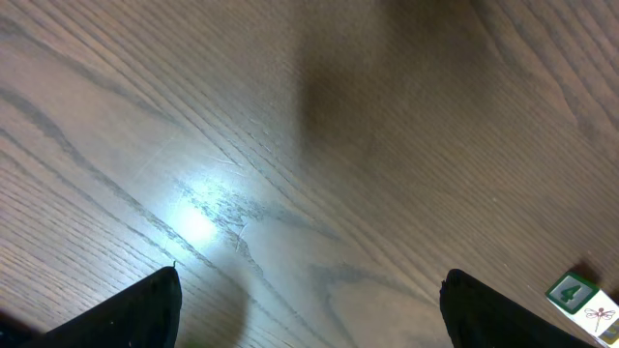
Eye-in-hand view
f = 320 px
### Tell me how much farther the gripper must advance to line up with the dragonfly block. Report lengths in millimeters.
Approx. 106 mm.

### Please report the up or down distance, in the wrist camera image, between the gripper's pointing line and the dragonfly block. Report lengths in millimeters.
Move 123 mm down.

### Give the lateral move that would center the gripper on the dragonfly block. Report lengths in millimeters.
Close to 210 mm right.

